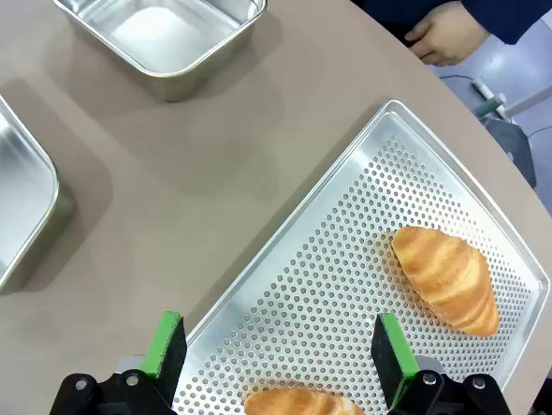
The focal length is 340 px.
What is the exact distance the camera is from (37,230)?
0.590 ft

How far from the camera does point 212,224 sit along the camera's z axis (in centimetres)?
26.2

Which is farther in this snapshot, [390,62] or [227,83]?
[390,62]

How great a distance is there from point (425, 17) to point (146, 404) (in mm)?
536

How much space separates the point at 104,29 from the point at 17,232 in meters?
0.205

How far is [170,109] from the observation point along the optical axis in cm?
27.1

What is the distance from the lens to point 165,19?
0.937 ft

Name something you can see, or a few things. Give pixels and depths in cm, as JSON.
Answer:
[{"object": "perforated metal tray", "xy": [358, 254], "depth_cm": 27.8}]

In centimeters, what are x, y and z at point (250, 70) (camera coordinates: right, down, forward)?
(-2.4, -12.3, 28.9)

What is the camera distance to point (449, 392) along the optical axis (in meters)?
0.082

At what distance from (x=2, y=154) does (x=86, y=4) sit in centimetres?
17.1

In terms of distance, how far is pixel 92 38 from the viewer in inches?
10.29

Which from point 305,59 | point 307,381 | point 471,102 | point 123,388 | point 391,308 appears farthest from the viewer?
point 471,102

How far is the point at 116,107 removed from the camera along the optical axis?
26.2cm

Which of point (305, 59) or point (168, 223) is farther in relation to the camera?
point (305, 59)

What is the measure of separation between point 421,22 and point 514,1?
14.5 cm

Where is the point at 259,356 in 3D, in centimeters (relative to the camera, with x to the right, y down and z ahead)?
(-1.3, 11.7, 24.9)

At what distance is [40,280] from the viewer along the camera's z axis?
22.8cm
